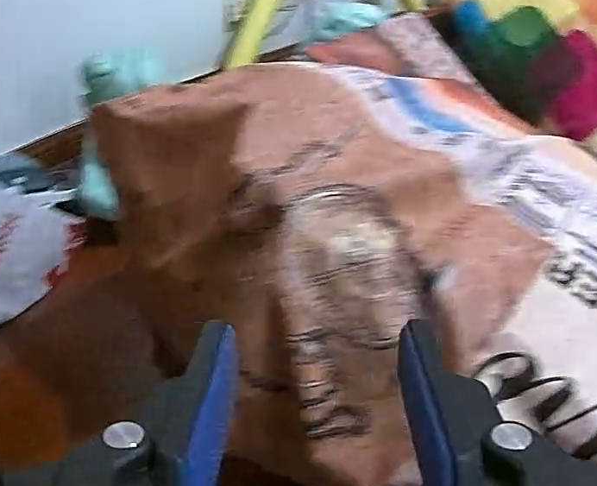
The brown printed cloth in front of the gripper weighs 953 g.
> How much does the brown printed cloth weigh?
The brown printed cloth weighs 953 g.
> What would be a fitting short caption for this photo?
Gripper reaching towards a rumpled printed cloth
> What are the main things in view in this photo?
Printed cloth, white-and-red bag, gripper fingers, floor, wall
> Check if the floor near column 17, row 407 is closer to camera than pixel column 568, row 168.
No.
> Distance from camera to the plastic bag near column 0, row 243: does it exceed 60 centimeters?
Yes.
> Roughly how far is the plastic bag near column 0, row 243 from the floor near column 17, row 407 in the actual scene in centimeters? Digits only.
27.5
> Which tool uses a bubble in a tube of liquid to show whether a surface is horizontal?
A spirit level uses a bubble in liquid to show whether a surface is horizontal.
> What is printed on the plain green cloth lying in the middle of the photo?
The cloth is brown, not green; it has dark markings
